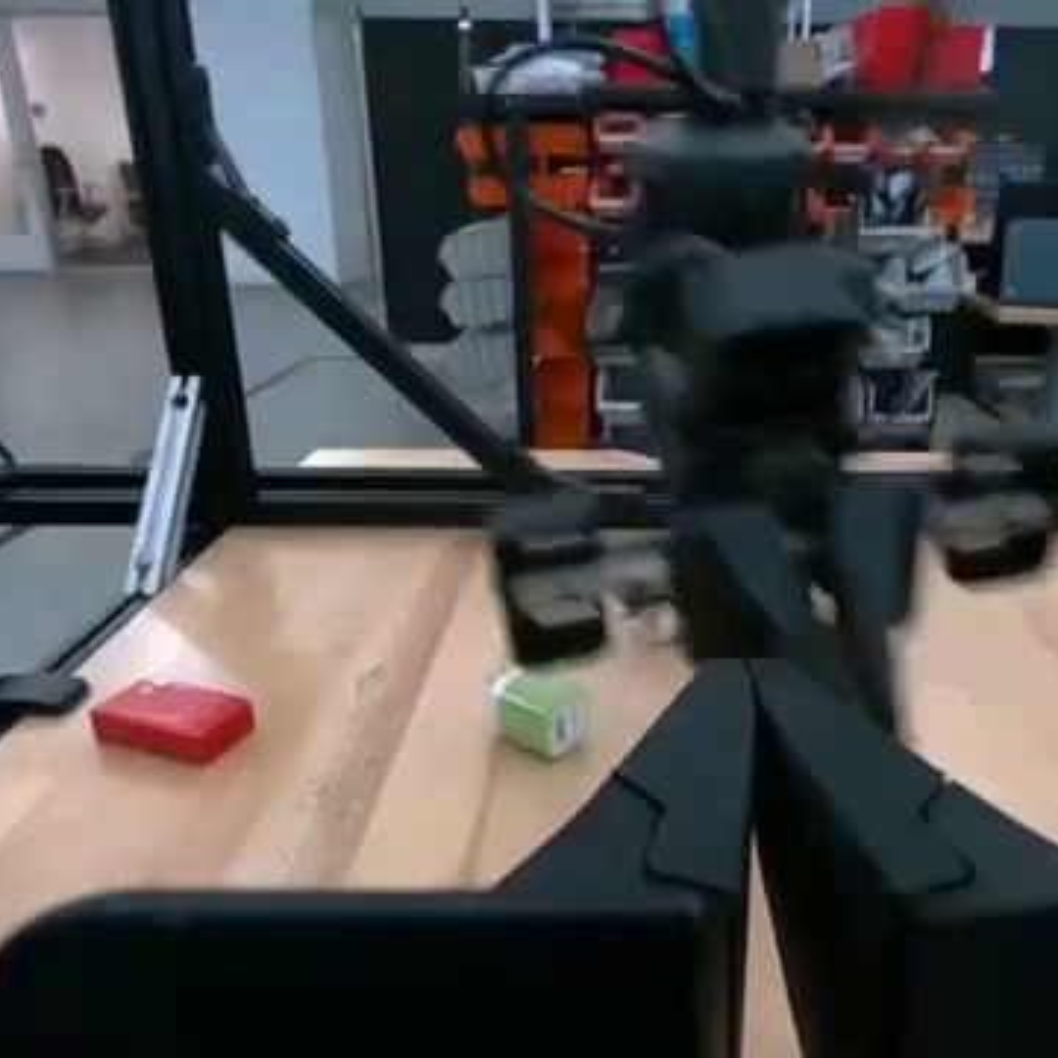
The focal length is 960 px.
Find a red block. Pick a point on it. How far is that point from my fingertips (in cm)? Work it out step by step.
Where the fingertips would meet: pixel (743, 696), depth ≈ 10.9 cm
Red block: pixel (180, 721), depth ≈ 41.7 cm
Ahead = object depth - fingertip depth = 41.7 - 10.9 = 30.8 cm
Right of the fingertips ≈ -21.8 cm
Down from the fingertips ≈ 6.4 cm
Distance = √(ahead² + right² + down²) = √(30.8² + (-21.8)² + 6.4²) = 38.3 cm
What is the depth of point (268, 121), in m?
4.63
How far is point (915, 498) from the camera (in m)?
0.28
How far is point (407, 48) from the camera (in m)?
4.18
